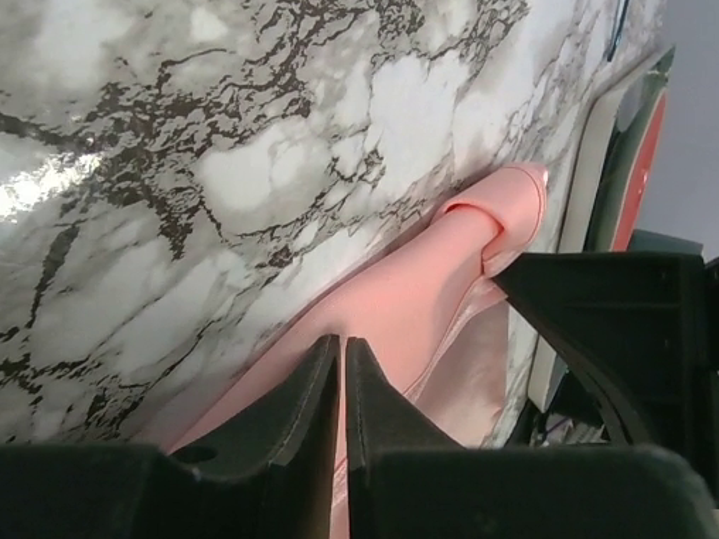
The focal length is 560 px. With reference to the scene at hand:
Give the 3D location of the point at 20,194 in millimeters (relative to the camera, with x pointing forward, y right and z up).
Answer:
(72, -44, 10)

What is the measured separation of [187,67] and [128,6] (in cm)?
1.3

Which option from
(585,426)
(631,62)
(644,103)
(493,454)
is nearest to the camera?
(493,454)

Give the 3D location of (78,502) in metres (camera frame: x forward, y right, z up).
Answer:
(0.031, -0.016, -0.013)

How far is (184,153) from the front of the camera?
0.094 metres

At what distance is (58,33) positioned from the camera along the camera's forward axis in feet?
0.233

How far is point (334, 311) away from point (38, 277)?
0.264 feet

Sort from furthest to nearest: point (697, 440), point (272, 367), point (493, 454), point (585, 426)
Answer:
1. point (585, 426)
2. point (697, 440)
3. point (272, 367)
4. point (493, 454)

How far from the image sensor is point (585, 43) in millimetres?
335

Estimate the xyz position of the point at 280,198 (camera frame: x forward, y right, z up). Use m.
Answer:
(0.120, -0.017, 0.015)

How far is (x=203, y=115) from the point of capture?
95mm

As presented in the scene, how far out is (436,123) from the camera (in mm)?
180

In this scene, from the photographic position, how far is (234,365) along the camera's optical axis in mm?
122

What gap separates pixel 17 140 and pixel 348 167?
0.082m

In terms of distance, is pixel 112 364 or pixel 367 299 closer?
pixel 112 364

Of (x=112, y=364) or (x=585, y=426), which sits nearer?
(x=112, y=364)

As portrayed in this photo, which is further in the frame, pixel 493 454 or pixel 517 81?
pixel 517 81

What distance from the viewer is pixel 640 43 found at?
1.768ft

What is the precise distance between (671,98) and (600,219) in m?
0.364

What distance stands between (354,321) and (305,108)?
0.062 m

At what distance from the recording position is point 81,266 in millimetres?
83

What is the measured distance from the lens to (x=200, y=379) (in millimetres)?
113

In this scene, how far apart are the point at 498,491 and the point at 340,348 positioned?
0.347 feet
